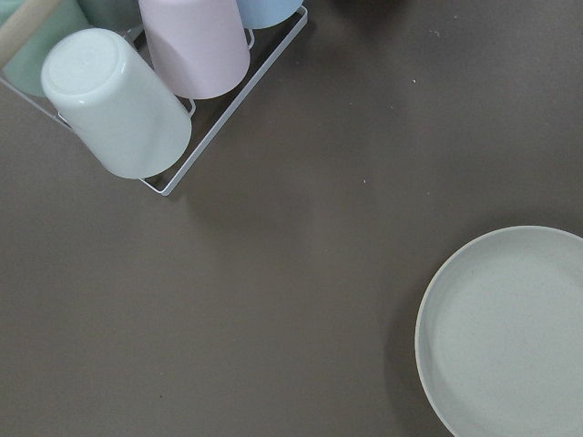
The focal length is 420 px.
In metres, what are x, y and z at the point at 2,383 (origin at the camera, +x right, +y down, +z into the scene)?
(-0.261, 0.147, 0.379)

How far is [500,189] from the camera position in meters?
0.393

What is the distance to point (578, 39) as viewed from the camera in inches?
16.20

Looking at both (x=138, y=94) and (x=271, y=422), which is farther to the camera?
(x=271, y=422)

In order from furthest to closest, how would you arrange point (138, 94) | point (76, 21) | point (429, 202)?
point (429, 202) > point (76, 21) > point (138, 94)

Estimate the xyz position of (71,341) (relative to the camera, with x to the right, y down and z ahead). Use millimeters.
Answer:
(-199, 109, 383)

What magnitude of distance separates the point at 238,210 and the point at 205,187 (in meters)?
0.039

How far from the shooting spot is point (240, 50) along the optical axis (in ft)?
1.027

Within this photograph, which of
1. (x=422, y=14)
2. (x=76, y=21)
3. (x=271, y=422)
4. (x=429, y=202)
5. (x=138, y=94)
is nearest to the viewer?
(x=138, y=94)

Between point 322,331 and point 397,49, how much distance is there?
28.0 cm

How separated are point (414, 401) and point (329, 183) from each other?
20.8 cm

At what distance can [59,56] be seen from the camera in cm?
25.1

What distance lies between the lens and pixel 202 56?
292 mm

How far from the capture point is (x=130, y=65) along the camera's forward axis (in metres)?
0.254

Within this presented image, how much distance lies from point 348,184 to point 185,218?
0.156m

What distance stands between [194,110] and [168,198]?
8.8cm

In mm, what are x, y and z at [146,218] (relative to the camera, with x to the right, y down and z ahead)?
(-136, -3, 397)

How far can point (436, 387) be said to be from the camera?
362 millimetres

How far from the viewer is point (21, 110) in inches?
16.34

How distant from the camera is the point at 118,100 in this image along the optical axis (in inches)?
10.03

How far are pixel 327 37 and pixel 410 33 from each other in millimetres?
82

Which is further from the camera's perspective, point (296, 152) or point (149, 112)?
point (296, 152)
